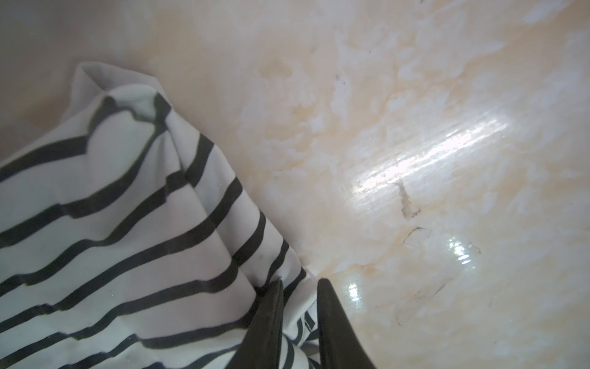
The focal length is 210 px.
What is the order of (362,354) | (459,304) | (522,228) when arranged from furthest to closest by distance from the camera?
(459,304)
(522,228)
(362,354)

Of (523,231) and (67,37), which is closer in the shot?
(67,37)

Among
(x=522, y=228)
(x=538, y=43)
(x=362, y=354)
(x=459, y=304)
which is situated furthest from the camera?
(x=459, y=304)

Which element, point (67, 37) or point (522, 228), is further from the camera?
point (522, 228)

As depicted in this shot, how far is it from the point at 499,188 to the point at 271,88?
0.119m

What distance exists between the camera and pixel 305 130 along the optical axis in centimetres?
8.9

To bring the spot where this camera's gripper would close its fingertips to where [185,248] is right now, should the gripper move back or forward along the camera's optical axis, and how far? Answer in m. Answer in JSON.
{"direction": "back", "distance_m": 0.017}

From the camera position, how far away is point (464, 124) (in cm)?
9.0

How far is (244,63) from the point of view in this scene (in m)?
0.079

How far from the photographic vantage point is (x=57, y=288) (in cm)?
8.9

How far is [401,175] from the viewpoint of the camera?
9.8cm

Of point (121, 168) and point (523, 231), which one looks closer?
point (121, 168)

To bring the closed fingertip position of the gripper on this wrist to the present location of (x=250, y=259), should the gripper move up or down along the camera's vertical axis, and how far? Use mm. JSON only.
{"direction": "up", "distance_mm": 19}

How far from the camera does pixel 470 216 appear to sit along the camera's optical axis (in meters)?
0.108

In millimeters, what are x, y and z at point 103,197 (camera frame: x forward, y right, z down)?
(68, -64, 6)

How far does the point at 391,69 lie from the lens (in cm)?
8.2

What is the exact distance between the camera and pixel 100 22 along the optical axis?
0.240 feet

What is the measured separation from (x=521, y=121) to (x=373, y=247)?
0.085 metres

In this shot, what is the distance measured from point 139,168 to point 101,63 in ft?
0.124

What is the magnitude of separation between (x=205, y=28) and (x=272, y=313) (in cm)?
9.8

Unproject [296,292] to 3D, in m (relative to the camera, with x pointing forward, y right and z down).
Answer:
(0.096, 0.000, 0.050)

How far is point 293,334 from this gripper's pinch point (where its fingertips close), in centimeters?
2.1

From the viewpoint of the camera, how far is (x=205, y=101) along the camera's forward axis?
8.4 centimetres

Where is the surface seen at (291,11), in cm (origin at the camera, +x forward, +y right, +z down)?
(7.4, -0.2, -5.5)

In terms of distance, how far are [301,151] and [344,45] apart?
4.2 centimetres

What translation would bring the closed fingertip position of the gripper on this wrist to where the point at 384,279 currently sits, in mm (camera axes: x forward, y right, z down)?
(28, 53, 5)

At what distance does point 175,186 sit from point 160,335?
66 mm
